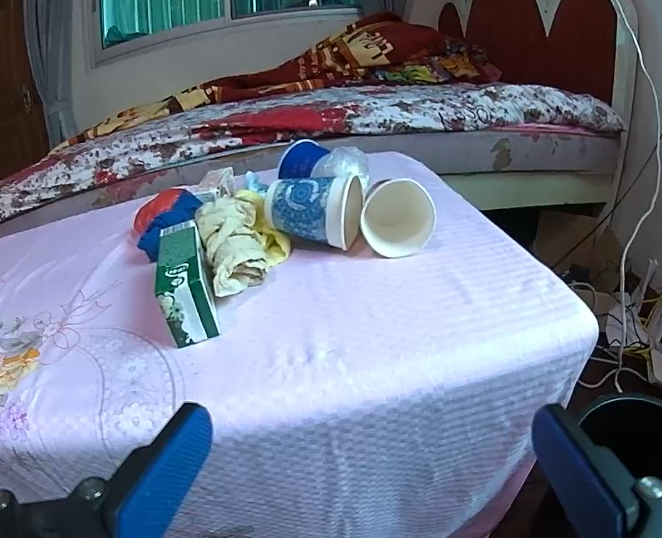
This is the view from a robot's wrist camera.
The surface at (x=146, y=144) to the surface at (x=111, y=369), how far?
Options: 1260 millimetres | 589 millimetres
589 millimetres

Compare the depth of the surface at (x=146, y=144) and the surface at (x=389, y=503); which is closer to the camera?
Options: the surface at (x=146, y=144) | the surface at (x=389, y=503)
the surface at (x=389, y=503)

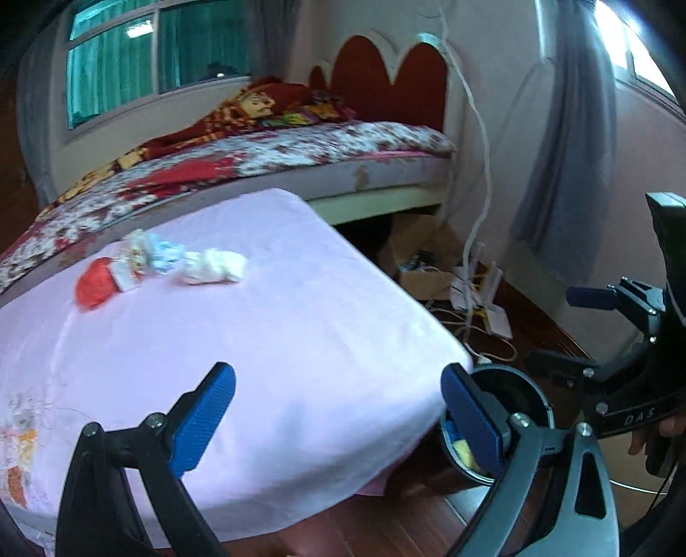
The surface at (x=470, y=141) to the surface at (x=220, y=456), how far?
Options: 644 millimetres | 1134 millimetres
1134 millimetres

Compare the depth of the surface at (x=291, y=328) and the surface at (x=517, y=316); which is closer to the camera?
Options: the surface at (x=517, y=316) | the surface at (x=291, y=328)
the surface at (x=291, y=328)

